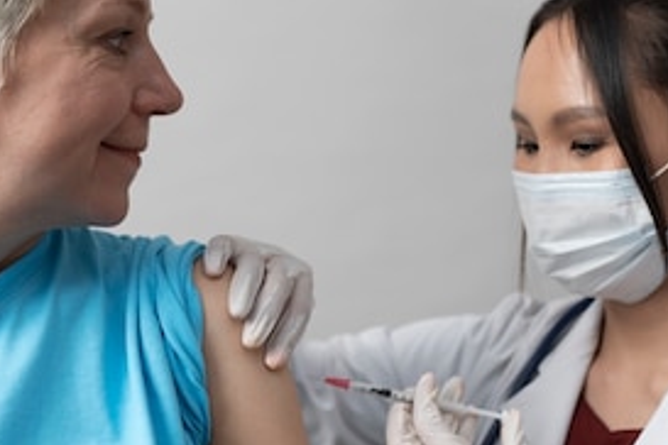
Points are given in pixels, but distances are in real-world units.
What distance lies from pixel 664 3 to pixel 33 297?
0.75 metres

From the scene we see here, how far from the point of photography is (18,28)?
49.1 inches

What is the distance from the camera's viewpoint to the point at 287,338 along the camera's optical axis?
1.39 metres

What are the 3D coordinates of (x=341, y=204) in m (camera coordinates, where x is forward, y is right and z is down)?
(2.57, 0.01, -0.03)

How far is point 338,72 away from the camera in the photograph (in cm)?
256

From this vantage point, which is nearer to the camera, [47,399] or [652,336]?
[47,399]

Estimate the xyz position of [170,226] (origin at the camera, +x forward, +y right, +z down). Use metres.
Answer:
(2.56, -0.28, 0.01)

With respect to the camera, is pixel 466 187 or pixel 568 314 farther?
pixel 466 187

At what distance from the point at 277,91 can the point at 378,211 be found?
0.26m

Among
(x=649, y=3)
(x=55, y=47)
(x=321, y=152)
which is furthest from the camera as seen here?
(x=321, y=152)

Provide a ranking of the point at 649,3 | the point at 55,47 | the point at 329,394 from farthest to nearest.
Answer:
the point at 329,394 > the point at 649,3 > the point at 55,47

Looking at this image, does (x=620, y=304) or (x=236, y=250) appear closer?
(x=236, y=250)

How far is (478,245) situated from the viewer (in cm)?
259

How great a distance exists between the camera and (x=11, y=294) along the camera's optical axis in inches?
52.5

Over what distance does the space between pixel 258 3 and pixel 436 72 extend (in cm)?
32

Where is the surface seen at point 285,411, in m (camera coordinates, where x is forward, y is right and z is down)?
(1.37, -0.04, 0.17)

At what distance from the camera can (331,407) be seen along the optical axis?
6.43ft

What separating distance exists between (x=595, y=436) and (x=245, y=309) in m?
0.58

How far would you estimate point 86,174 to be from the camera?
4.27 ft

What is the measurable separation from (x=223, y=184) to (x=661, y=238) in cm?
106

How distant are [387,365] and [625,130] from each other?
50 cm

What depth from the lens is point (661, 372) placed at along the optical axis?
5.76 ft

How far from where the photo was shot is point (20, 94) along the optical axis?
1269mm
